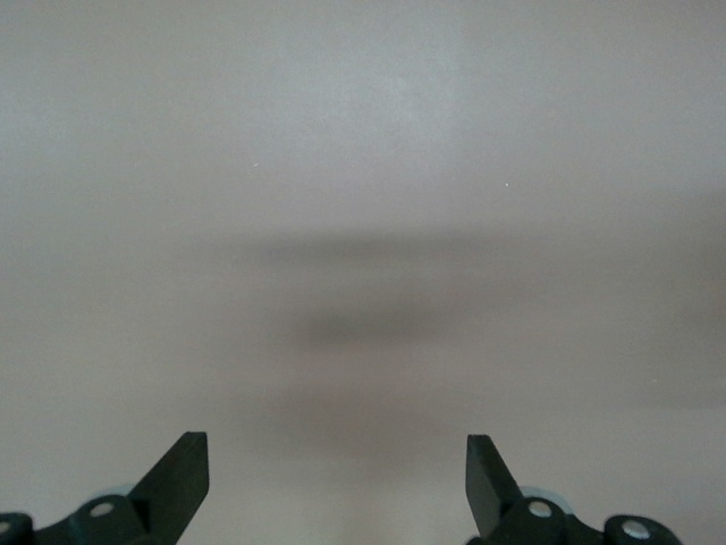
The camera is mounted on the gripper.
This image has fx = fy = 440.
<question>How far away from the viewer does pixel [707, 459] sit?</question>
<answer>56.1 centimeters</answer>
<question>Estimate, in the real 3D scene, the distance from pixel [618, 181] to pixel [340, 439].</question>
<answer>45.0 centimeters</answer>
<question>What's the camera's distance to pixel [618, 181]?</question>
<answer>47.9 centimeters</answer>
